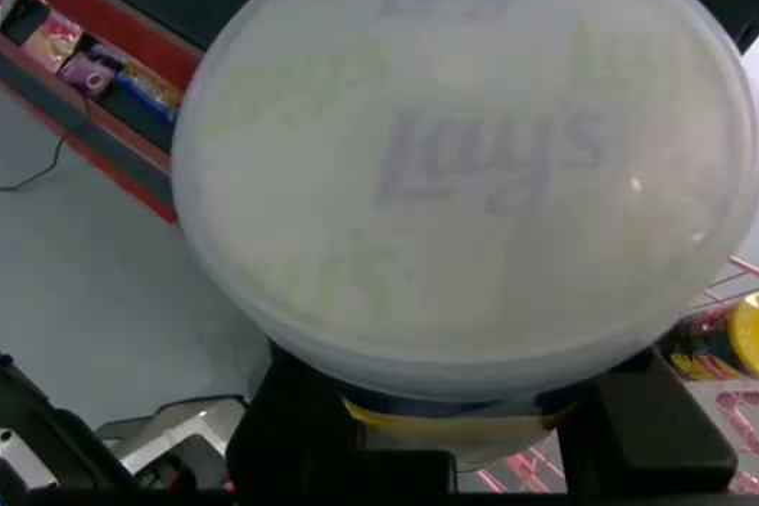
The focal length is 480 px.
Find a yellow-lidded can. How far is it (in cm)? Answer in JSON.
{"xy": [746, 340], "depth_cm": 38.0}
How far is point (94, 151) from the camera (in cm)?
129.1
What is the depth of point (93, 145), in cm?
129.0
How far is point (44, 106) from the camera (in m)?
1.34
